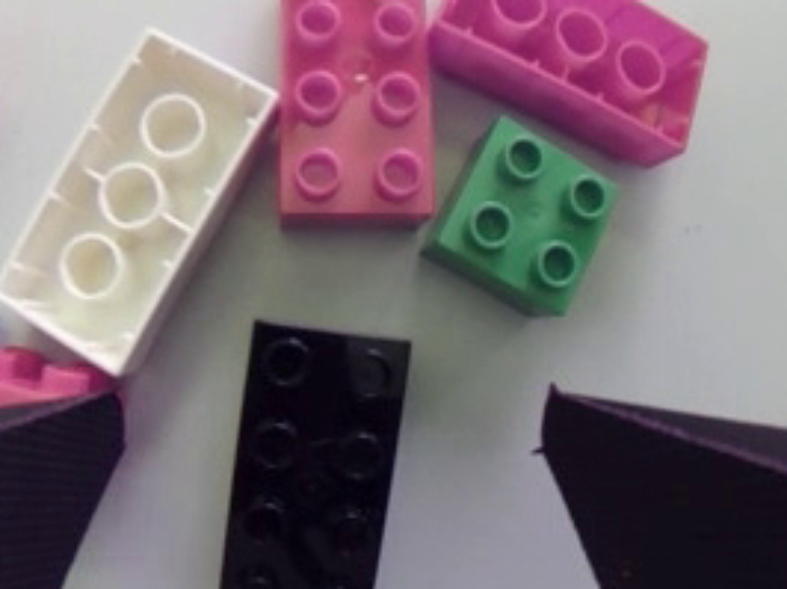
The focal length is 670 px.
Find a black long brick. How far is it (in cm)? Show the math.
Pixel: (312, 478)
Endpoints: (234, 468), (390, 490)
Apparent span = sqrt((390 - 234)^2 + (490 - 468)^2) = 158 px
Real span: about 3.0 cm
Depth = focal length * real span / apparent span = 670 * 3.0 / 158 = 12.7 cm
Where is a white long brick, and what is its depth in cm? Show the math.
Pixel: (137, 199)
Endpoints: (56, 339), (217, 63)
Apparent span = sqrt((217 - 56)^2 + (339 - 63)^2) = 320 px
Real span: about 6.3 cm
Depth = focal length * real span / apparent span = 670 * 6.3 / 320 = 13.2 cm
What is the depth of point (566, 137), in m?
0.155
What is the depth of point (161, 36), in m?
0.130
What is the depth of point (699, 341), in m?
0.152
